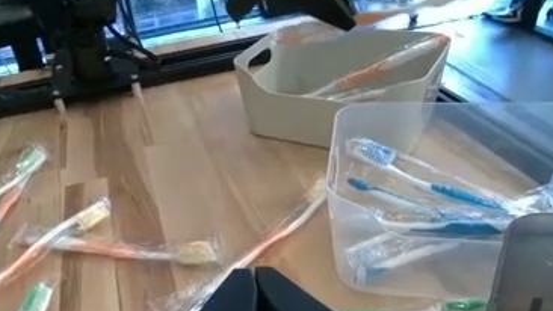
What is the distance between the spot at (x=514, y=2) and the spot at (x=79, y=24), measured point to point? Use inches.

139.4 inches

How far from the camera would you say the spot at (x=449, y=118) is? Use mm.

496 millimeters

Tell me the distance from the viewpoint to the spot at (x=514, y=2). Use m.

3.558 meters

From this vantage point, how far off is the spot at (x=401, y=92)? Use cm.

46.4 centimeters

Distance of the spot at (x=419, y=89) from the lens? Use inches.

18.2 inches

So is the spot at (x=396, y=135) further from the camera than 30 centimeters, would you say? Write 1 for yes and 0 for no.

1

